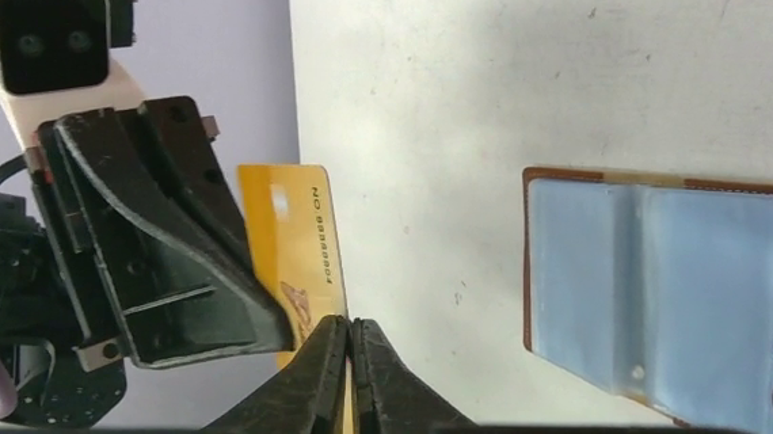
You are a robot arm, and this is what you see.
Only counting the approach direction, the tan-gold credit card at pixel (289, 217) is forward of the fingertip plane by three centimetres.
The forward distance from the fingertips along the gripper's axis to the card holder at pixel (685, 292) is five centimetres.
